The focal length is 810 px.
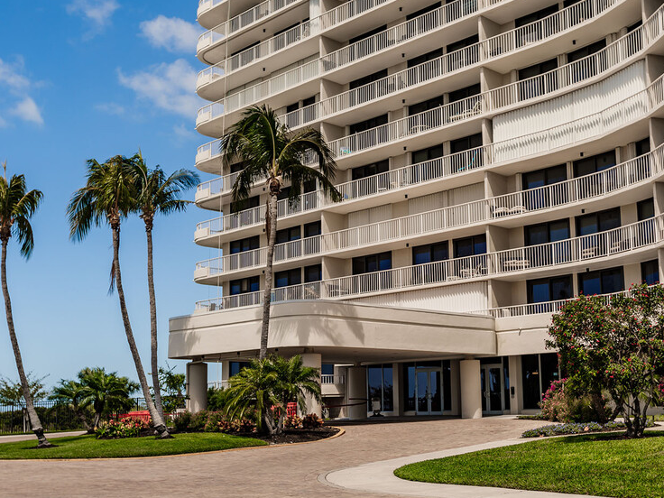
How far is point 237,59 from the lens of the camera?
183 feet

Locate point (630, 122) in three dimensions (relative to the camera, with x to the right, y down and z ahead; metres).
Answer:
(13.04, -5.55, 35.00)

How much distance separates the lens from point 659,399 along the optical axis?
20.4 m

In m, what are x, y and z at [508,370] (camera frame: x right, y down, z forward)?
(8.78, 6.04, 39.78)

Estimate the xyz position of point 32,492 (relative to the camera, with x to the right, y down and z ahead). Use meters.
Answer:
(-5.88, 4.79, 16.15)

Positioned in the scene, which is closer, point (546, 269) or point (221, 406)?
point (221, 406)

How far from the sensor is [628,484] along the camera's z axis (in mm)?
13025

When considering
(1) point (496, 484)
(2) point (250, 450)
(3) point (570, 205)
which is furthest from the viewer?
(3) point (570, 205)

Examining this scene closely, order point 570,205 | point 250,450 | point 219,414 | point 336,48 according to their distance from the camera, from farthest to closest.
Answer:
point 336,48 → point 570,205 → point 219,414 → point 250,450

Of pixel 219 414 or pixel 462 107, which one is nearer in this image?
pixel 219 414

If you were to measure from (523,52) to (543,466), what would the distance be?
28.0 m

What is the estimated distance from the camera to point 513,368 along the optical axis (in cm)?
3940

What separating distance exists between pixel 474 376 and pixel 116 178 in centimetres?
1847

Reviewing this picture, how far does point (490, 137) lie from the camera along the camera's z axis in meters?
41.1

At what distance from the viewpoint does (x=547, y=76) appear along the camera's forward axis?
129ft

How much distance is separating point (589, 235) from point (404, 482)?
24.0m

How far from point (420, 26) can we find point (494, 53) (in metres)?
5.31

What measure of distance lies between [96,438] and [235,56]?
32.2 meters

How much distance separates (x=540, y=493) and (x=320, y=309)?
65.6 ft

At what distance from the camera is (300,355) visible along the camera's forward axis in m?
32.8

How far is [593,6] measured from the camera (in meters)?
37.6

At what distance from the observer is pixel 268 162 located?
3152cm
